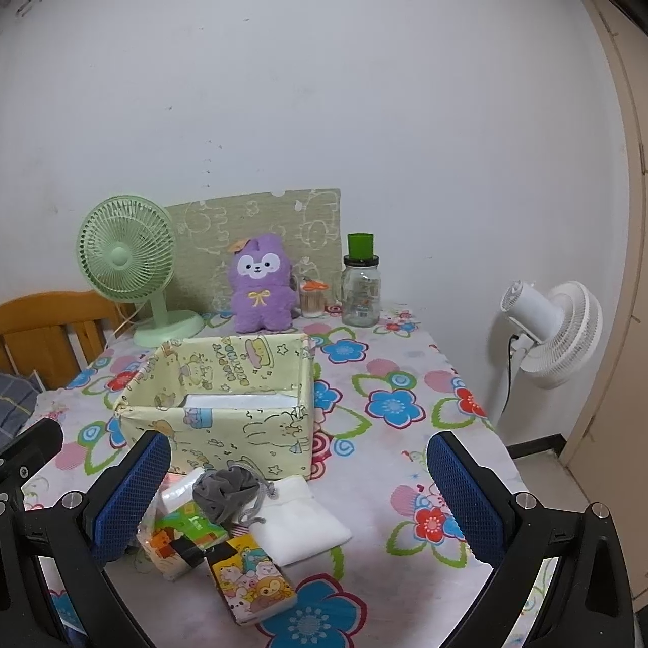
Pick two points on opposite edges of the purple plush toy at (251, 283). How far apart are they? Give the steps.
Actual size ≈ 12.6 cm
Edge pixels: (230, 286), (289, 280)
Size in pixels = √((289 - 230)² + (286 - 280)²) = 59 px
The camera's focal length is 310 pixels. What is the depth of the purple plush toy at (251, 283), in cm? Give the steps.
Depth = focal length · actual size / size in pixels = 310 · 12.6 / 59 = 66.2 cm
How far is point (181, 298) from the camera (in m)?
0.761
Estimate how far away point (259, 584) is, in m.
0.178
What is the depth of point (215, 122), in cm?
56.1
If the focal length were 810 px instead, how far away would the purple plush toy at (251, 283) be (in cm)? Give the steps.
Depth = focal length · actual size / size in pixels = 810 · 12.6 / 59 = 173.0 cm
